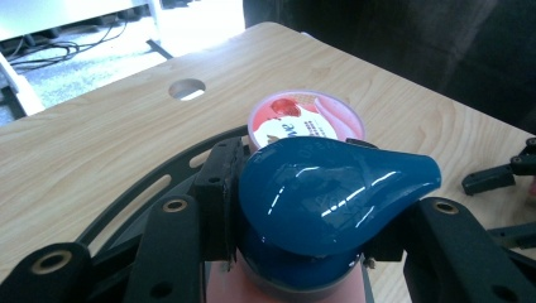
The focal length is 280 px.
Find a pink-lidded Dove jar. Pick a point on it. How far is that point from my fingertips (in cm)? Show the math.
Where the fingertips would meet: pixel (291, 169), depth ≈ 11.4 cm
Pink-lidded Dove jar: pixel (295, 112), depth ≈ 23.5 cm
Forward = object depth - fingertip depth = 23.5 - 11.4 = 12.1 cm
Right of the fingertips ≈ 1.3 cm
Down from the fingertips ≈ -4.1 cm
Total distance = sqrt(forward^2 + right^2 + down^2) = sqrt(12.1^2 + 1.3^2 + (-4.1)^2) = 12.8 cm
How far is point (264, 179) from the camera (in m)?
0.074
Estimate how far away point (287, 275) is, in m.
0.075
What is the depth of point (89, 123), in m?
0.325
